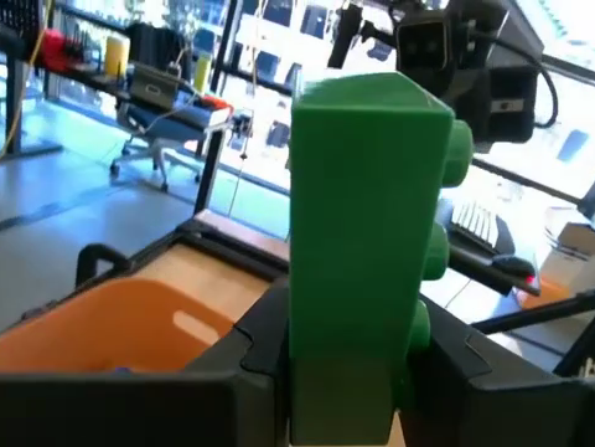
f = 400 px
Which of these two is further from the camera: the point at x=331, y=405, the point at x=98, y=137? Probably the point at x=98, y=137.
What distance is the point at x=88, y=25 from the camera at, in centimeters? Roughly 353 cm.
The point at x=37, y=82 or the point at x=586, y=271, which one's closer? The point at x=586, y=271 is the nearer one.
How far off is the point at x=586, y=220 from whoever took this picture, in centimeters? I'd estimate 317 cm.
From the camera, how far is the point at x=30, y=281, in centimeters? I'd estimate 180 cm.
